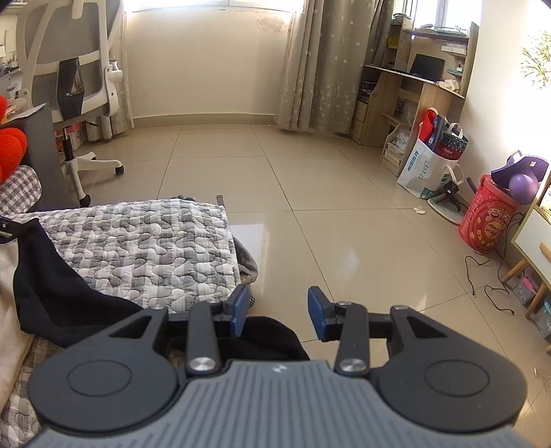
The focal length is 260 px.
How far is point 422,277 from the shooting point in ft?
2.894

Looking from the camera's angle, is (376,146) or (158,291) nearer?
(158,291)

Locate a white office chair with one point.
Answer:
(76, 86)

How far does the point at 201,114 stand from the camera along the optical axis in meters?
1.965

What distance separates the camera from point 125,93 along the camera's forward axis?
5.034ft

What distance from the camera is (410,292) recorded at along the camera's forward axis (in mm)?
821

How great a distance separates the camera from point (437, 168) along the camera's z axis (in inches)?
49.42

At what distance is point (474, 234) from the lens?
1.051 meters

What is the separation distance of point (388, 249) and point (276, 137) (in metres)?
1.296

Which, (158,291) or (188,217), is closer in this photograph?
(158,291)

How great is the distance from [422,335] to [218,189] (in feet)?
3.943

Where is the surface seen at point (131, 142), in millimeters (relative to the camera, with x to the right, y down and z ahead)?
(-1089, -643, 1605)

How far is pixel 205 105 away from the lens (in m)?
1.954

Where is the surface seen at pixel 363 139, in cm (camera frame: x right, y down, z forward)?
(75.0, -77.8, 204.5)

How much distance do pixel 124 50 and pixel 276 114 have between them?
1.391 m

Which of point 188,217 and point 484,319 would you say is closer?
point 188,217

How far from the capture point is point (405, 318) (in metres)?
0.076

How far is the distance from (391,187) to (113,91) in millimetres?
1626
